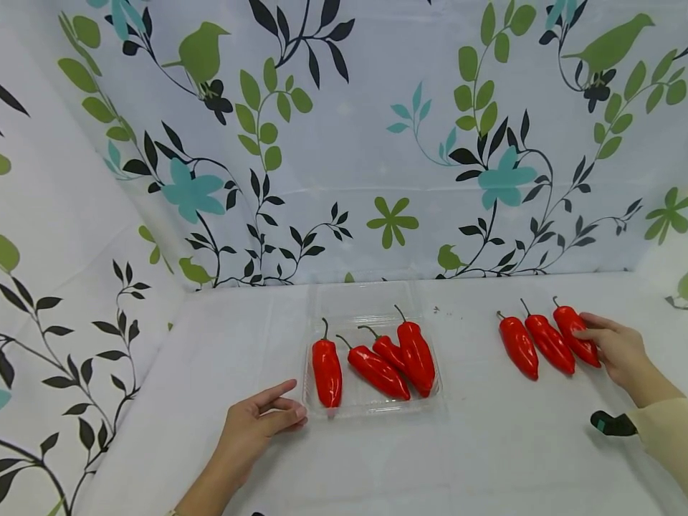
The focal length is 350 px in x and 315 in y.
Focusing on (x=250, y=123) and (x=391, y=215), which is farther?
(x=391, y=215)

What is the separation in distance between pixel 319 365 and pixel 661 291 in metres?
0.726

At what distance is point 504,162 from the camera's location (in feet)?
1.870

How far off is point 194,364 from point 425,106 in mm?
617

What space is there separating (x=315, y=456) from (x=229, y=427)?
12.9cm

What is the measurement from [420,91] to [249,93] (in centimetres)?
25.1

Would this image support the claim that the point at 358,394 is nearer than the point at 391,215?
Yes

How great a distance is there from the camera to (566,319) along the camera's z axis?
574 mm

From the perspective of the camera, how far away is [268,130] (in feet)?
1.848

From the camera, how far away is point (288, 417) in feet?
1.525

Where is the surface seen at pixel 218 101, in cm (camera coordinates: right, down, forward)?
(-17.9, -25.1, 52.2)

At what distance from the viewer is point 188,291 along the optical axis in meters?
0.780

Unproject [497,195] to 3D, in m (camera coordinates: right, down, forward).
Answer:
(0.284, -0.130, 0.615)

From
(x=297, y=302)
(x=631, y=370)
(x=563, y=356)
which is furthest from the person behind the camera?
(x=297, y=302)

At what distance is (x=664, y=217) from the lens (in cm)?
63.7

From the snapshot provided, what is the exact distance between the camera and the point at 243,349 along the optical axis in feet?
2.138

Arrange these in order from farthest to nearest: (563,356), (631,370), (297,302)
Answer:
(297,302) → (563,356) → (631,370)

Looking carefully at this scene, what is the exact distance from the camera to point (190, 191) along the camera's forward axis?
24.99 inches

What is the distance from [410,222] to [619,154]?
15.14 inches

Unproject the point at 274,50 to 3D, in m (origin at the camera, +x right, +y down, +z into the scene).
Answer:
(-0.094, -0.317, 0.488)

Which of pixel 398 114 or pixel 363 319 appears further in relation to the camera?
pixel 363 319

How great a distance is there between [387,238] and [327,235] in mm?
122

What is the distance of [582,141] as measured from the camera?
53.9 cm
